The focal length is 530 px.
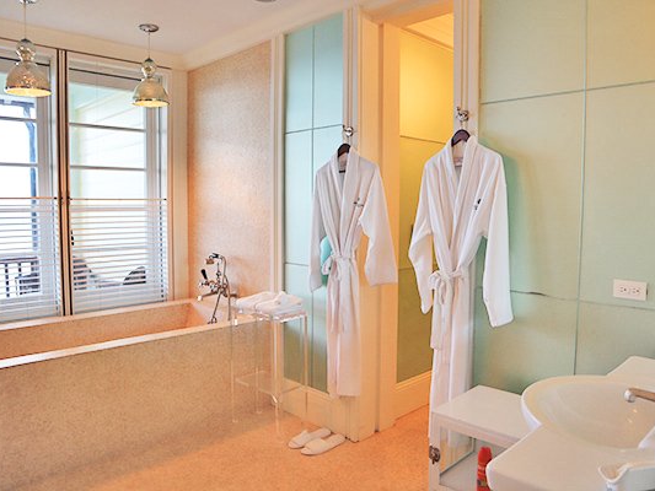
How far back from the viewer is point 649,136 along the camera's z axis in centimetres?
206

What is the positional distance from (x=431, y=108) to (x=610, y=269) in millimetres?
1991

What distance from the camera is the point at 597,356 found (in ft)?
7.29

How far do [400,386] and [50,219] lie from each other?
277 centimetres

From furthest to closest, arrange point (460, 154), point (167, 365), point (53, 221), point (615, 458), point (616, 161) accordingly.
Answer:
point (53, 221) > point (167, 365) > point (460, 154) > point (616, 161) > point (615, 458)

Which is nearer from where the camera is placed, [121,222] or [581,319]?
[581,319]

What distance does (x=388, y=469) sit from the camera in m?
2.87

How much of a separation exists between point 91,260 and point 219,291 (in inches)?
39.8

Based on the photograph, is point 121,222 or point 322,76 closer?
point 322,76

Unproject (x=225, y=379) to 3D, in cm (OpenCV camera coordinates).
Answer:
(-66, 88, 350)

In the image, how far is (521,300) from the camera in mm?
2446

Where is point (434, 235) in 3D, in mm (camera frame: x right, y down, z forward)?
(534, -52, 2664)

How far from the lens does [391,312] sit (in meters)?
3.35

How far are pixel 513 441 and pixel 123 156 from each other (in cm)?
360

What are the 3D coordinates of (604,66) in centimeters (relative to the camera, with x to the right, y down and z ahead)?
(113, -73, 217)

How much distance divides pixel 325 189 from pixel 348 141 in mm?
316

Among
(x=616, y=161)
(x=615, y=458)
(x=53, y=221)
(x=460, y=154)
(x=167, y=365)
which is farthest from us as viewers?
(x=53, y=221)

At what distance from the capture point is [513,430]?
206 centimetres

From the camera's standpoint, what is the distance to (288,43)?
354 centimetres

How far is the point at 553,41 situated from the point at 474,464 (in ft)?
6.35

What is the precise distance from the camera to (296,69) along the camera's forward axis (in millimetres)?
3490

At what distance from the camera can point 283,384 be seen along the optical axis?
3644mm

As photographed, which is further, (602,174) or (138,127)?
(138,127)
